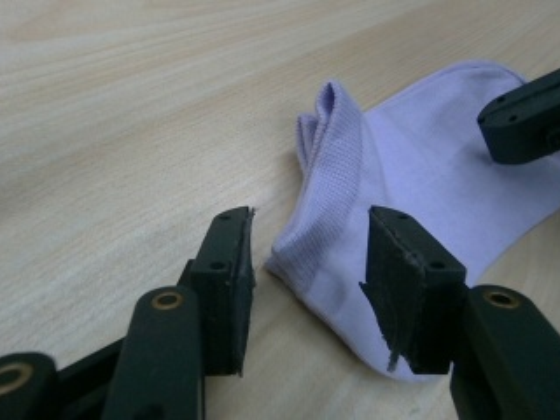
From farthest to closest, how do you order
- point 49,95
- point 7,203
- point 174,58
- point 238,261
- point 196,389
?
point 174,58 > point 49,95 > point 7,203 > point 238,261 > point 196,389

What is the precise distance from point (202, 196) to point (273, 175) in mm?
29

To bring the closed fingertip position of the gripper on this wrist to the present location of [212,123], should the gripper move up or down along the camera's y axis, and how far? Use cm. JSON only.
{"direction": "up", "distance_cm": 4.1}

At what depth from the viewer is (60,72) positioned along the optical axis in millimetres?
134

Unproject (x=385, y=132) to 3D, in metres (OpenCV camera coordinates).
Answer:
(0.047, -0.034, 0.168)

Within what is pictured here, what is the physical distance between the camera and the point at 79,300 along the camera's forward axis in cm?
10.3

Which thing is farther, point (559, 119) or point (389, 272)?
point (559, 119)

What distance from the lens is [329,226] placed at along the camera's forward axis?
0.365ft

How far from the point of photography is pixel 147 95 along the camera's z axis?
0.142 m

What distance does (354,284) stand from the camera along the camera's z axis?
0.372ft

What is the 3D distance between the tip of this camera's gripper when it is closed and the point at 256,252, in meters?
0.023

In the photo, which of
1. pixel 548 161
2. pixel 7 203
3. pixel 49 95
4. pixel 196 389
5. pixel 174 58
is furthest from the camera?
pixel 548 161

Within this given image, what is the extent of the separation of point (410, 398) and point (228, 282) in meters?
0.087

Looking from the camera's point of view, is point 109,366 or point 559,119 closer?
point 109,366

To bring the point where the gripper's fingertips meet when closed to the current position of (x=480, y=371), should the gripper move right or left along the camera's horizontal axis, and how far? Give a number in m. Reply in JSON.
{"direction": "right", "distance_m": 0.023}

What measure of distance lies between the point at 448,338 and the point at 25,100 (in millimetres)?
141

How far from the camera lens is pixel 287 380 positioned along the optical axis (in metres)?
0.111

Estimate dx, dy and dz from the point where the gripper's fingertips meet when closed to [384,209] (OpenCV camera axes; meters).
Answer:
(0.016, -0.008, -0.020)

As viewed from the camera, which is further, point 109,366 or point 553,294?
point 553,294

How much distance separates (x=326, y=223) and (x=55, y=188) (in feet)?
0.270

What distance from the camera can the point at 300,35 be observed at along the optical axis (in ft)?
0.624

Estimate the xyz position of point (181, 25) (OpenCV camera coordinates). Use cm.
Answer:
(-4.3, -8.1, 16.5)

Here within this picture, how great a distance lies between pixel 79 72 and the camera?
137 millimetres

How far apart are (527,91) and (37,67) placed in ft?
0.608

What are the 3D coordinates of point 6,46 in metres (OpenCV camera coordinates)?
(-0.096, -0.057, 0.132)

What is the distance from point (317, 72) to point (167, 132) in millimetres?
82

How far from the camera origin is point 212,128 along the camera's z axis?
145 millimetres
